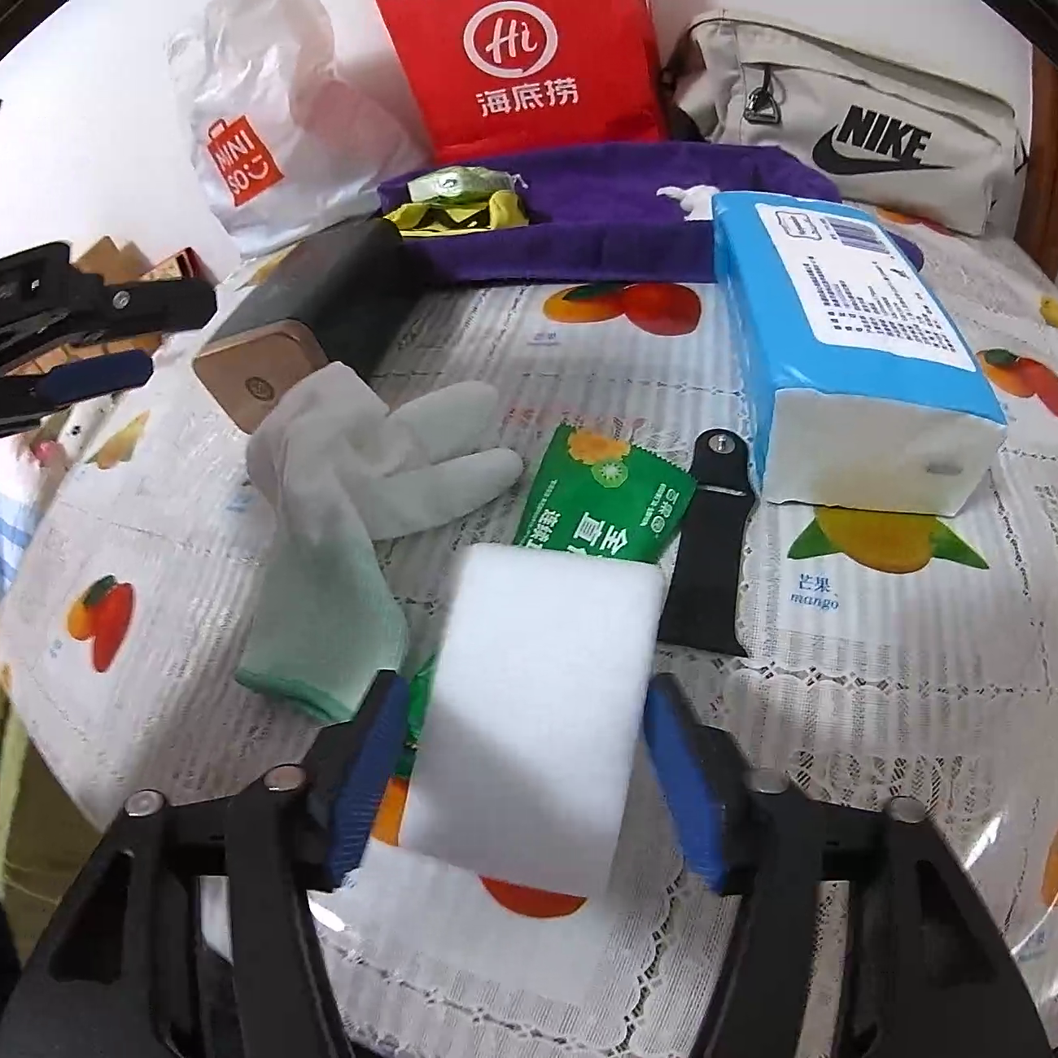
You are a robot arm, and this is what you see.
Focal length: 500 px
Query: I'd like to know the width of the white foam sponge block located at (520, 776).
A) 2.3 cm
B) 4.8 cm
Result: B
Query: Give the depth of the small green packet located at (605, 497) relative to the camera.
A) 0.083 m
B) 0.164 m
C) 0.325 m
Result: B
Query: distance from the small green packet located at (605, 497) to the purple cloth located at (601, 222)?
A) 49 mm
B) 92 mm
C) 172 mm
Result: C
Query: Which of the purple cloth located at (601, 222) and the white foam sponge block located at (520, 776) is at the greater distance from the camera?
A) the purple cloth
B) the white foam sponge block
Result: A
